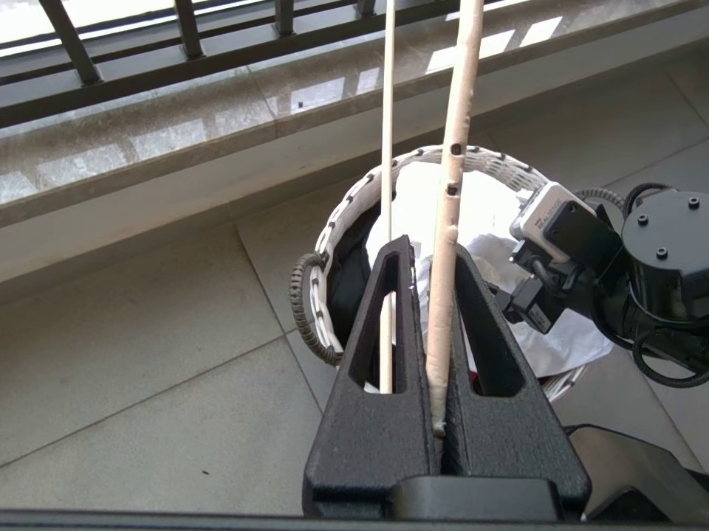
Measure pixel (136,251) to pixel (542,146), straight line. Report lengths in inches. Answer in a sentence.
The distance of pixel (136,251) from pixel (542,146) is about 35.2 in.
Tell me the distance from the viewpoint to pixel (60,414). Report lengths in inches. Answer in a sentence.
Pixel (60,414) sits 31.0 in from the camera.
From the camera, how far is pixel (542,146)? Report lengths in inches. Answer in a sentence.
Measured from the camera, pixel (542,146) is 43.8 in away.
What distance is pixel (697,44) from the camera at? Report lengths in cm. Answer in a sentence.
Relative to the camera, pixel (697,44) sits at a depth of 124.6 cm.
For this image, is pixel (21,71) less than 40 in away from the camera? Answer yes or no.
yes
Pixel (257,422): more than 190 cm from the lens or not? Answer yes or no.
no
